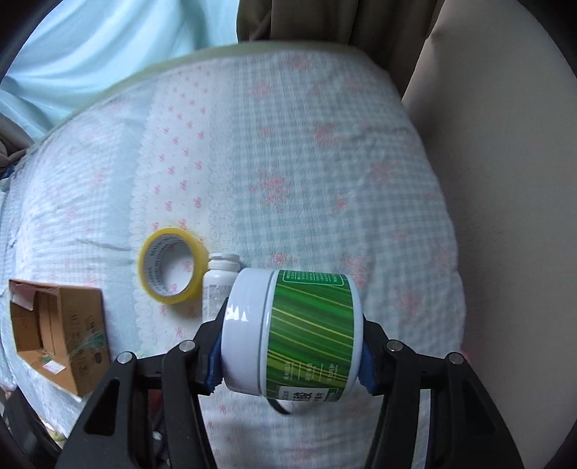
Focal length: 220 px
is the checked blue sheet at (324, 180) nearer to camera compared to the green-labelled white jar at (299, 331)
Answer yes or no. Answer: no
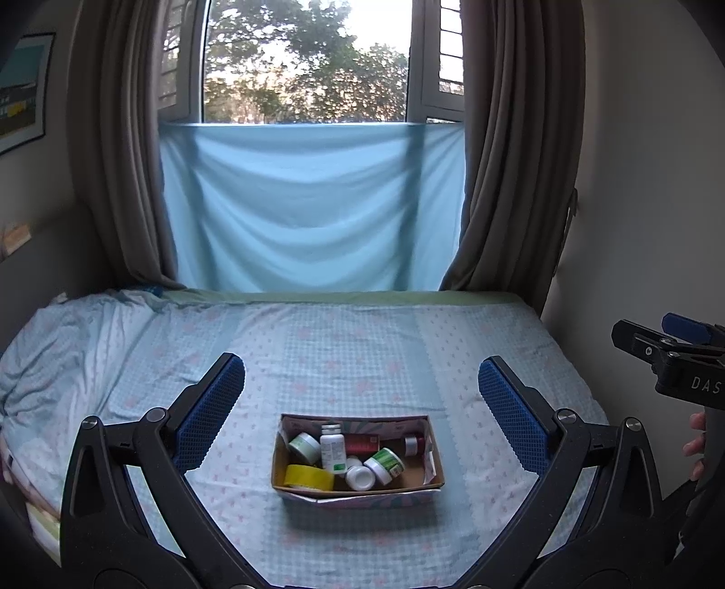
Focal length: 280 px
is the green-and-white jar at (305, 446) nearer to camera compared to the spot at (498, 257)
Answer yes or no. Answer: yes
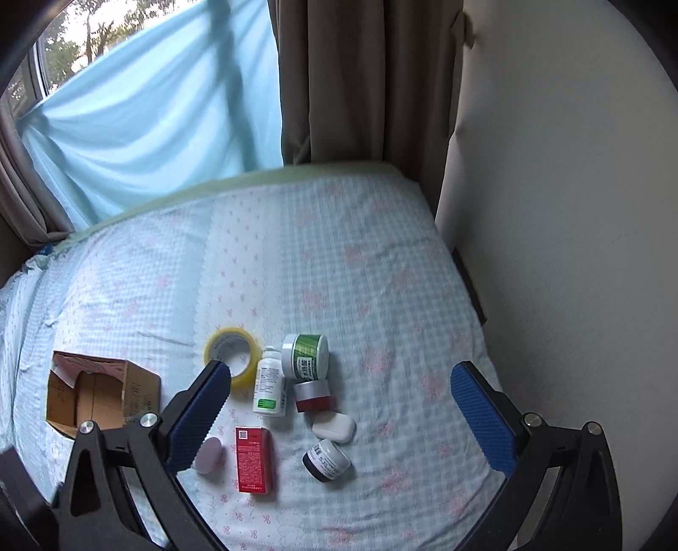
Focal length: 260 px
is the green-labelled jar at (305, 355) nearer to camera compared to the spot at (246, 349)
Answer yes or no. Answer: yes
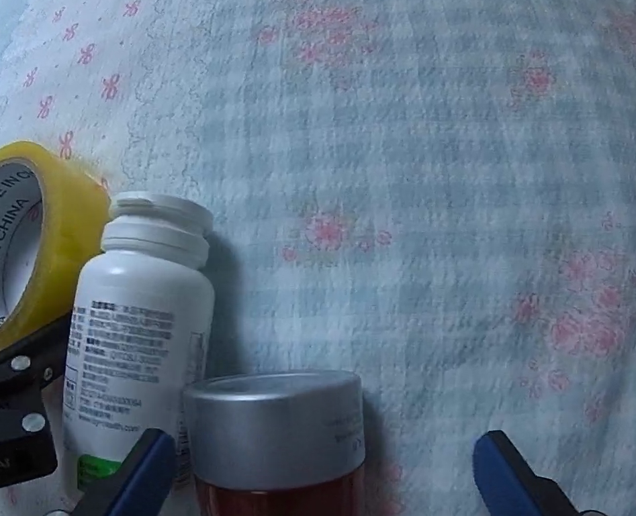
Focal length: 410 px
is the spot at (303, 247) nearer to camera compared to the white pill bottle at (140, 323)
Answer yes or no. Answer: no
